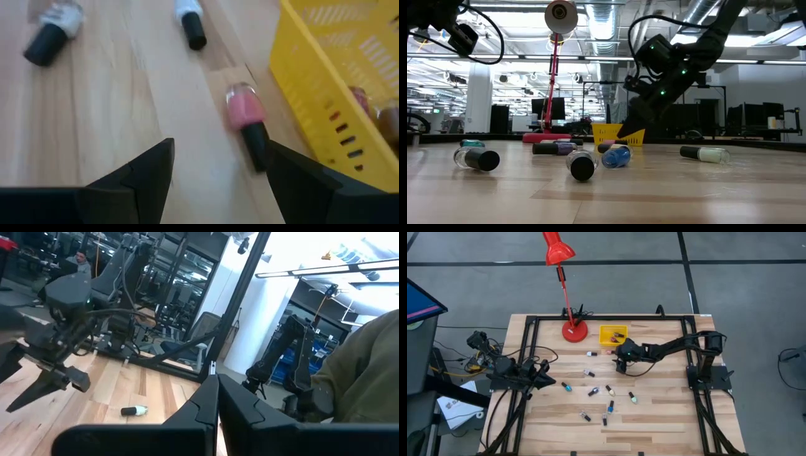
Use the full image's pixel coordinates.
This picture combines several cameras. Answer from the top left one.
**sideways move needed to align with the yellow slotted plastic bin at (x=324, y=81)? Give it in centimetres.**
Roughly 5.8 centimetres to the right.

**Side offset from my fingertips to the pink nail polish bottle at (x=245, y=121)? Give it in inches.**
About 0.8 inches to the right, I think.

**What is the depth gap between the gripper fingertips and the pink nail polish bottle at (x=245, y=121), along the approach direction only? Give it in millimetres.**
29 millimetres from the fingertips.

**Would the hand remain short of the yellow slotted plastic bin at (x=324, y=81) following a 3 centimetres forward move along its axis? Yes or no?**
no

